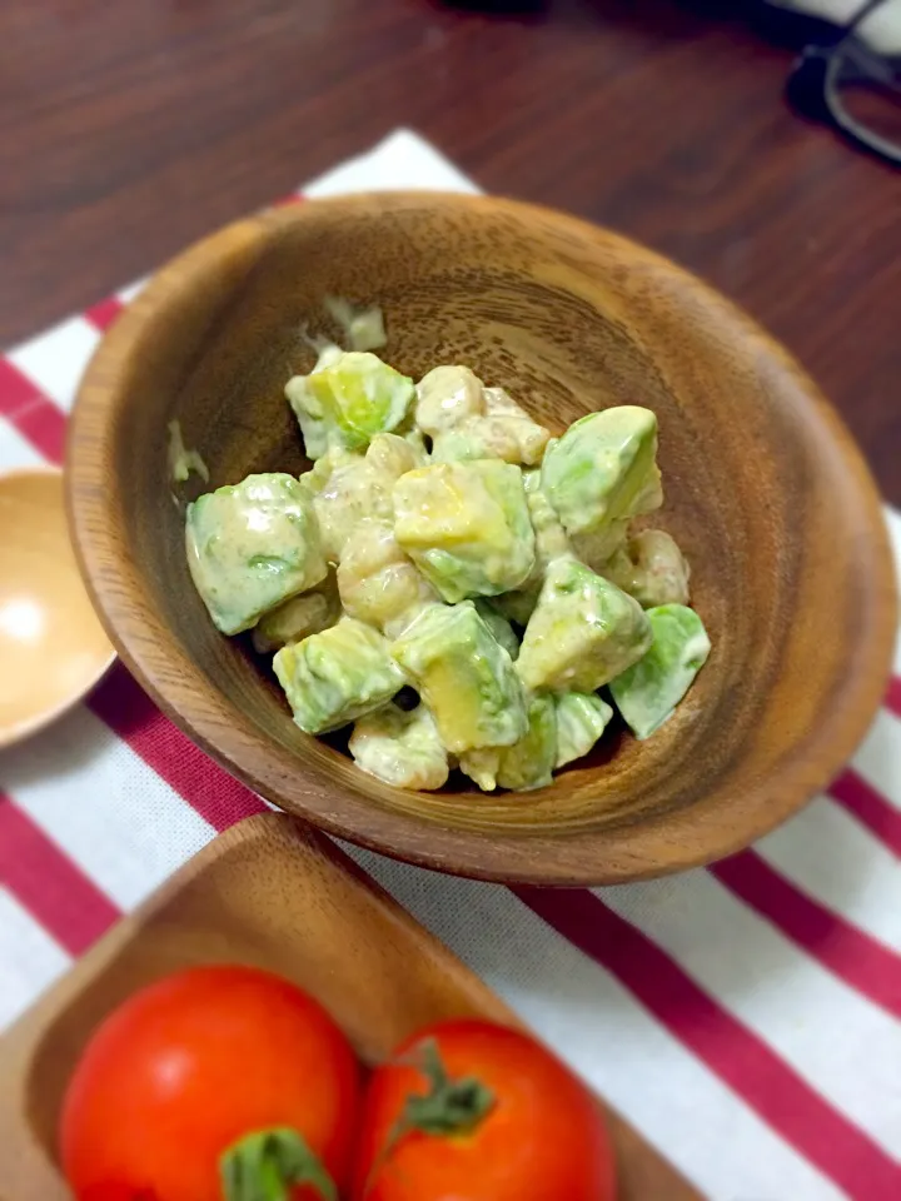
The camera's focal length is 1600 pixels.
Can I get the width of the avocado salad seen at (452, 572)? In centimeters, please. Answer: 8.0 cm
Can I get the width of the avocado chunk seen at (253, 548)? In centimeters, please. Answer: 2.3 cm
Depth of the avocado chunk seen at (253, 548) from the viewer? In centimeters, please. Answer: 24.5 cm
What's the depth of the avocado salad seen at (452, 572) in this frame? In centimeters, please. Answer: 24.5 cm
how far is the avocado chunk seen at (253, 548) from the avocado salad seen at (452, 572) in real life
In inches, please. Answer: 1.2 in
